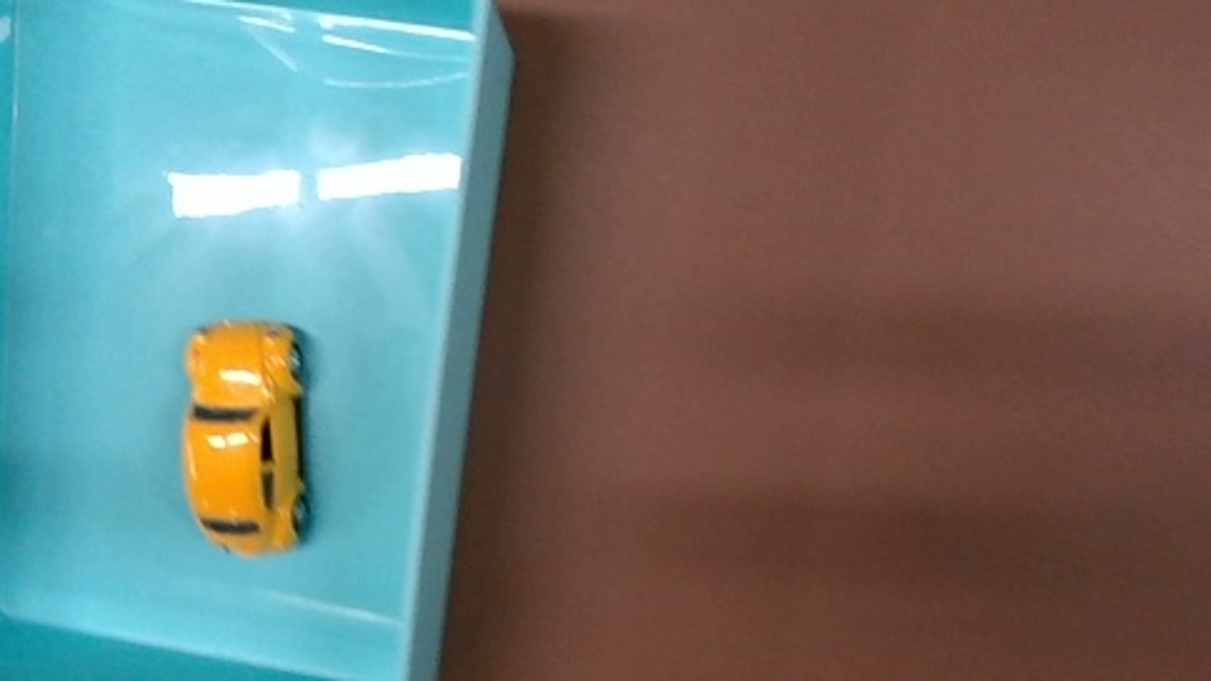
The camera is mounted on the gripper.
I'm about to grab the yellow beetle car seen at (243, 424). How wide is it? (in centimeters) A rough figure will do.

5 centimeters.

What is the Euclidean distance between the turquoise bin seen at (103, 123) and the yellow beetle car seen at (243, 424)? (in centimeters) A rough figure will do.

15 centimeters.

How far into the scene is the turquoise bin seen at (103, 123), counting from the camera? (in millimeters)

427 millimeters.

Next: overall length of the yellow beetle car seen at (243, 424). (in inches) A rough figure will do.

4 inches.

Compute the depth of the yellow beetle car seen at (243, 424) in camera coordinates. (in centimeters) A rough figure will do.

41 centimeters.

